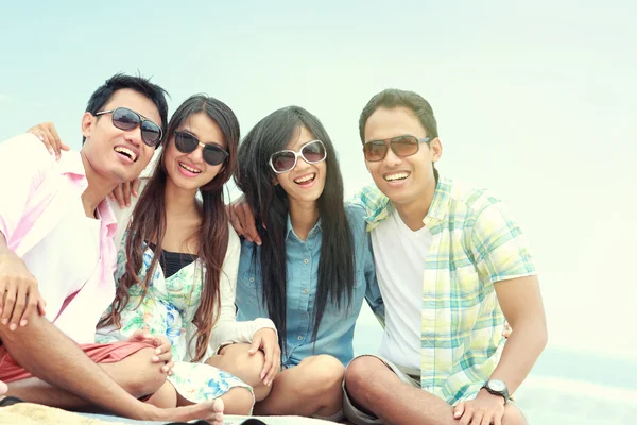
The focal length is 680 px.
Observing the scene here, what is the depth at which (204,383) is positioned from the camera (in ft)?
12.9

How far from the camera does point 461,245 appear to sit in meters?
4.23

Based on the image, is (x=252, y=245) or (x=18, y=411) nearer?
(x=18, y=411)

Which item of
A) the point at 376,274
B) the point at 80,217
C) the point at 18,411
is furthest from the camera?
the point at 376,274

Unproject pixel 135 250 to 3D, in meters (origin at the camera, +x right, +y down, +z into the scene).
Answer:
(-1.14, 0.23, 4.25)

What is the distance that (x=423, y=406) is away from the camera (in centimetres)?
387

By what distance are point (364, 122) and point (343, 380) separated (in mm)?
1699

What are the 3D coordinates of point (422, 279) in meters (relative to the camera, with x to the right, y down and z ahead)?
(0.66, 0.43, 4.36)

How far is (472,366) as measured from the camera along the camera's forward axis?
4.21 m

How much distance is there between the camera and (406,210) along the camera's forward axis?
445 cm

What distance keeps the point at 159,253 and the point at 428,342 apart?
1.75 m

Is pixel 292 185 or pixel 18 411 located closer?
pixel 18 411

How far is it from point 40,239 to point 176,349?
1060mm

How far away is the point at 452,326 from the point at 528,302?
50 cm

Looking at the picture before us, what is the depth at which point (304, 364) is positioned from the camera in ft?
13.8

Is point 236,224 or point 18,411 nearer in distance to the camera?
point 18,411

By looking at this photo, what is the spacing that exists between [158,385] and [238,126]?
1774mm

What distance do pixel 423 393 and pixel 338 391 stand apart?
1.89ft

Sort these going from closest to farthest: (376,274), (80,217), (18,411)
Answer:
(18,411)
(80,217)
(376,274)

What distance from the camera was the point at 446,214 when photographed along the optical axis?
430 cm

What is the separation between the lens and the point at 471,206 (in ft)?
13.9

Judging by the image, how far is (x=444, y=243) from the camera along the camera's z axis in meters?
4.26

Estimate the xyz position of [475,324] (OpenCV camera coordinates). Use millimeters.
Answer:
(984, 704, 4293)
